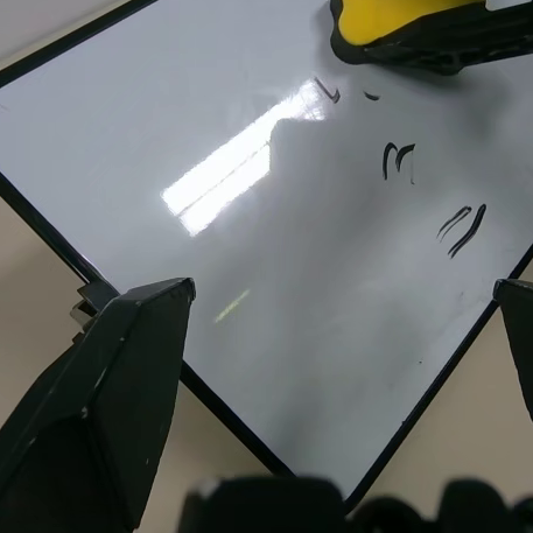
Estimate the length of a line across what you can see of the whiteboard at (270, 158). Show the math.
Physical span ≈ 18.4 cm
Edge pixels: (96, 35), (488, 313)
Apparent span = sqrt((488 - 96)^2 + (313 - 35)^2) = 481 px
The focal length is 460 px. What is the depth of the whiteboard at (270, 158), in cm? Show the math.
Distance from the camera = focal length * physical span / apparent span = 460 * 18.4 / 481 = 17.6 cm
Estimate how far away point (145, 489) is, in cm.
7.4
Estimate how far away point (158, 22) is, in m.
0.165
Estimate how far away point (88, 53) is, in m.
0.151
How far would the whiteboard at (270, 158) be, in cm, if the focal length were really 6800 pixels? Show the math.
Distance from the camera = focal length * physical span / apparent span = 6800 * 18.4 / 481 = 260.1 cm
